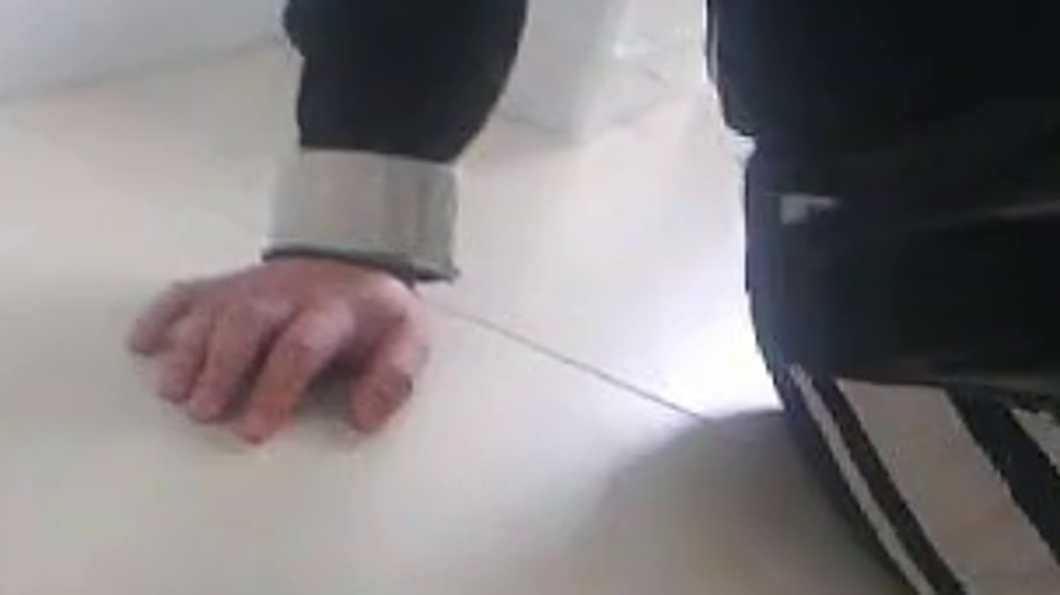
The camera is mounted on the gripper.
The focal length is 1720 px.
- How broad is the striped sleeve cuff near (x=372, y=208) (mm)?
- about 48 millimetres
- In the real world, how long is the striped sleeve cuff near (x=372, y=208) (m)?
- about 0.085 metres
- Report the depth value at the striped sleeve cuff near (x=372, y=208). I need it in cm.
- about 79.5 centimetres
